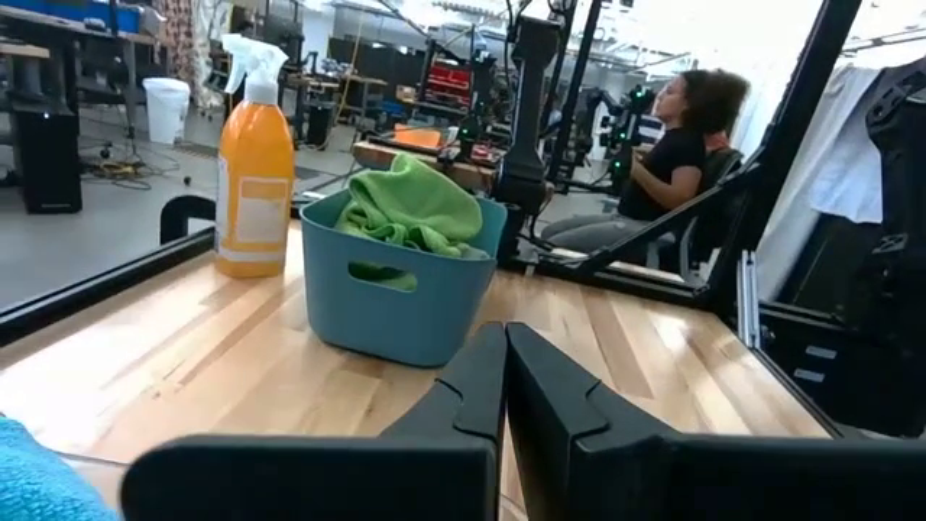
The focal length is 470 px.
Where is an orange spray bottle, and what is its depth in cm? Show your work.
Location: (255, 146)
Opposite edges: (252, 276), (261, 42)
Span in pixels = sqrt((261 - 252)^2 + (276 - 42)^2) = 234 px
Real span ≈ 25.5 cm
Distance = focal length * real span / span in pixels = 470 * 25.5 / 234 = 51.2 cm
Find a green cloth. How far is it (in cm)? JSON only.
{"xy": [410, 210], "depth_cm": 48.9}
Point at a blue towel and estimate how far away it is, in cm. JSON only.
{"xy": [47, 492], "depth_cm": 17.7}
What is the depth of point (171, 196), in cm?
345.7
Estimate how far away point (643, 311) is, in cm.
70.1
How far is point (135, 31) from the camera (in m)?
4.431
